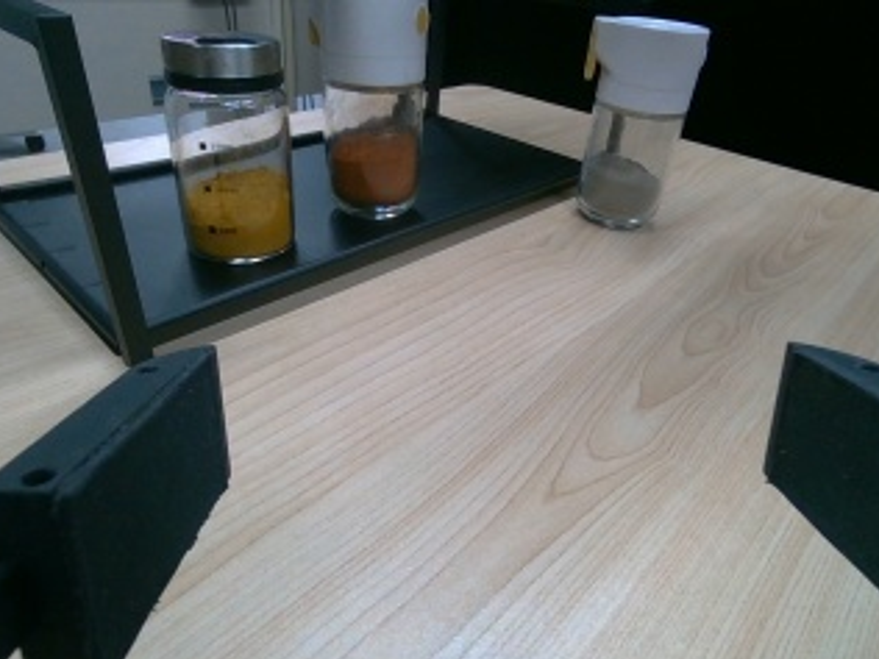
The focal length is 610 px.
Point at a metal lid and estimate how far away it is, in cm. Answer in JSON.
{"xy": [212, 59], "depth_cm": 26.3}
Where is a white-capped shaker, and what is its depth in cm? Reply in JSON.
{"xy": [646, 48], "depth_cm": 35.1}
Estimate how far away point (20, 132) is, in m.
1.43
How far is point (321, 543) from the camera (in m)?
0.19
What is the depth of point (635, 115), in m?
0.38
